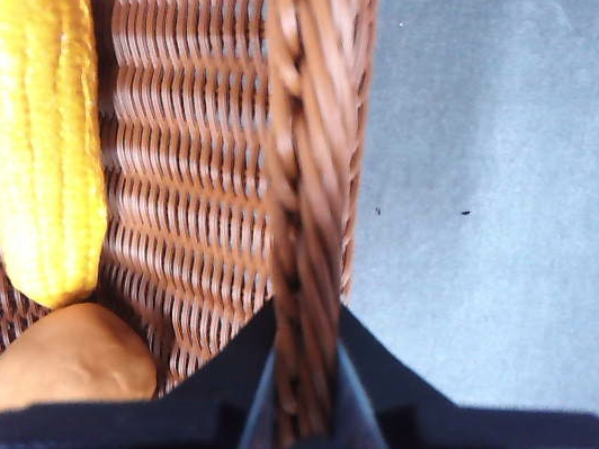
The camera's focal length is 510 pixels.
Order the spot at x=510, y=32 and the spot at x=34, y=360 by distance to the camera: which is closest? the spot at x=34, y=360
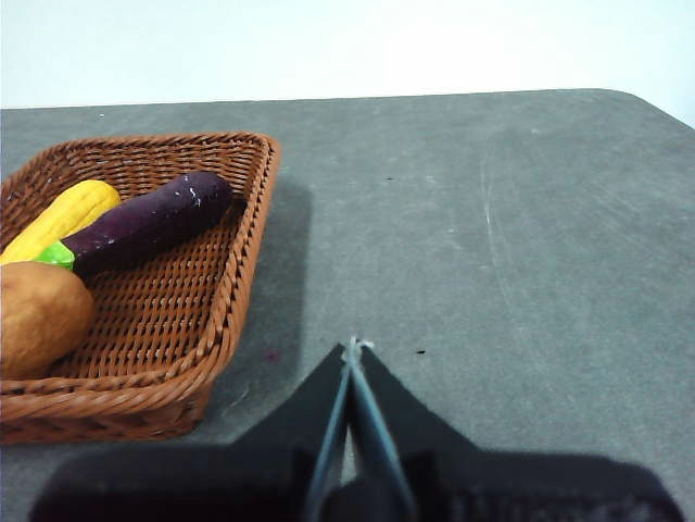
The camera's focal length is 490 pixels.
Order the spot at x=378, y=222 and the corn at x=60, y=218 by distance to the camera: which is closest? the corn at x=60, y=218
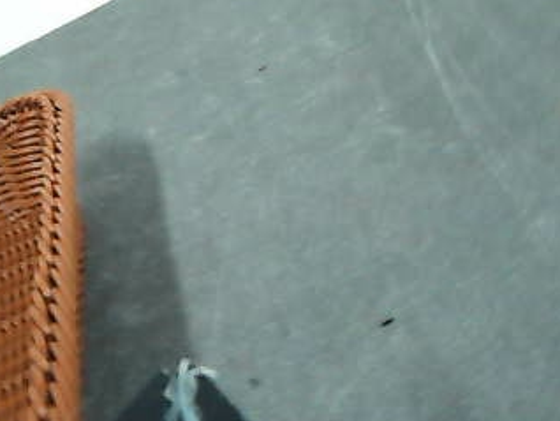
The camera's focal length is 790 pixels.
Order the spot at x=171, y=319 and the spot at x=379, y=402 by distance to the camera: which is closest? the spot at x=379, y=402
